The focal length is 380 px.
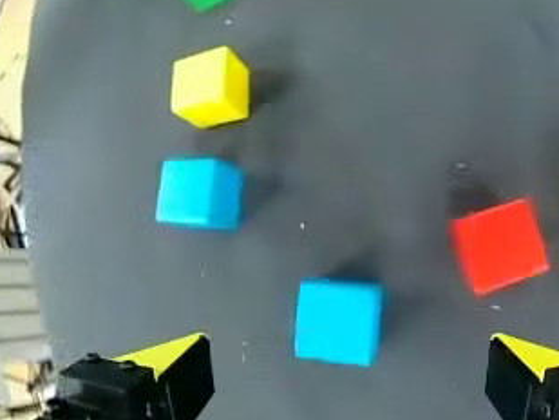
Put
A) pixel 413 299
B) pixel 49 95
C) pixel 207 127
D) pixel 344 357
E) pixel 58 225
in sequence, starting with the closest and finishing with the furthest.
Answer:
pixel 344 357 < pixel 413 299 < pixel 207 127 < pixel 58 225 < pixel 49 95

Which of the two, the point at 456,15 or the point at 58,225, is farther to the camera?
the point at 58,225

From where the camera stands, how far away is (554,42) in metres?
0.15

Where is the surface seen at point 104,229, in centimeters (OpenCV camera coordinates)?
(-11.6, 1.2, 23.2)

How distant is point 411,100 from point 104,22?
0.26 m

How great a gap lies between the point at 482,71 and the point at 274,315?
0.524ft

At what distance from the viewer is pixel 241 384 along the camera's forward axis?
0.607 feet

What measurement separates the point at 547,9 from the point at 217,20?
0.654 ft

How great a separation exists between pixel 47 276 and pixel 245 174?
0.18 metres

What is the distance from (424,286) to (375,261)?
25 millimetres

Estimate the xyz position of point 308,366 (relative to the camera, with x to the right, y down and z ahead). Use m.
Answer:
(0.012, 0.075, 0.174)

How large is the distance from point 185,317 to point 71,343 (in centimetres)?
11.3

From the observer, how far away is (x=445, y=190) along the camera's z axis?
0.530ft

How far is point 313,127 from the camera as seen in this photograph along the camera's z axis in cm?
18.9

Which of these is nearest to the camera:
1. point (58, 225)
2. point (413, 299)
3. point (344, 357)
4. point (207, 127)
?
point (344, 357)

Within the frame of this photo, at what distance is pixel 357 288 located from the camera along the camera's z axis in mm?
141

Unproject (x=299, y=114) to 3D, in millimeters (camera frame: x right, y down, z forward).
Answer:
(9, -49, 192)

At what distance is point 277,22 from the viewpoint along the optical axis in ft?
0.68

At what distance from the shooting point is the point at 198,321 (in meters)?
0.20

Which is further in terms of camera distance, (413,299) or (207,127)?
(207,127)

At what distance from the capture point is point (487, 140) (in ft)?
0.52

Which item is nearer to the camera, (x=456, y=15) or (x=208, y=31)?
(x=456, y=15)

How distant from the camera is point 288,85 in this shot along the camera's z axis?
197 mm
